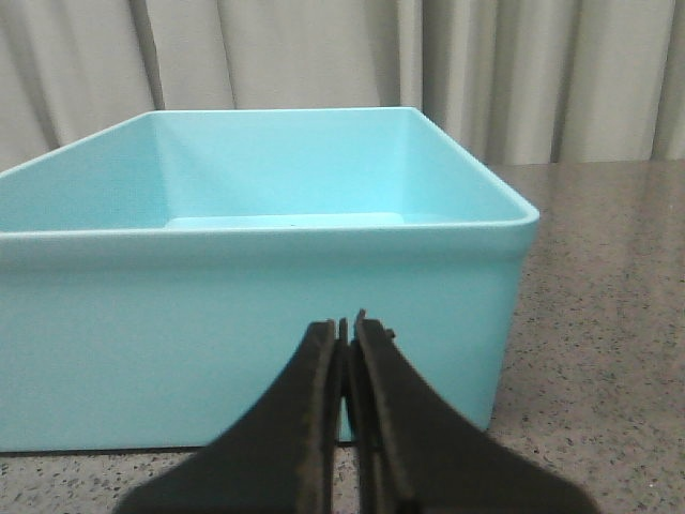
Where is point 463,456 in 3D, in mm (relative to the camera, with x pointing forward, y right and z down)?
(66, 15, 28)

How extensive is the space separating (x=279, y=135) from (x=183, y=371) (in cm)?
30.6

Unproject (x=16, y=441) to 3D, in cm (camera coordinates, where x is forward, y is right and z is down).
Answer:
(21.6, -13.4, 8.5)

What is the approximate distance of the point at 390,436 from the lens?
71mm

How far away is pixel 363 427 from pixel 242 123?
0.406 metres

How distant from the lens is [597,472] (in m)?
0.208

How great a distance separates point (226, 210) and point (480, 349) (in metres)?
0.340

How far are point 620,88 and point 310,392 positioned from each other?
71.8 centimetres

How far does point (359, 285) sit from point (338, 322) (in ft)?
0.051

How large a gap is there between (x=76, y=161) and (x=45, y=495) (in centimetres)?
20.6

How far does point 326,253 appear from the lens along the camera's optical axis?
0.597 ft

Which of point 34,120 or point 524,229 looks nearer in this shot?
point 524,229

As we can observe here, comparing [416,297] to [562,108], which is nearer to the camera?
[416,297]

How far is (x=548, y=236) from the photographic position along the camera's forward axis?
0.444 m

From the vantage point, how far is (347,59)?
2.071 feet

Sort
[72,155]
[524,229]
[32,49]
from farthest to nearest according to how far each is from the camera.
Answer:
[32,49], [72,155], [524,229]

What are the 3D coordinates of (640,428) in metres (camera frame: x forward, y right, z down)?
(0.230, 0.129, 0.085)

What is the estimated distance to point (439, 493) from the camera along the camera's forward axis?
0.187ft

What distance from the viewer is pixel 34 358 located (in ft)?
0.649

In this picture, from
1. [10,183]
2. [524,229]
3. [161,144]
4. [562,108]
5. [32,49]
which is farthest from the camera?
[562,108]

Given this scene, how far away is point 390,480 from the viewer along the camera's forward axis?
0.064 m

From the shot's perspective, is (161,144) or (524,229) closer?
(524,229)

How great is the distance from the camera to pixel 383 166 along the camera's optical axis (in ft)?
1.592
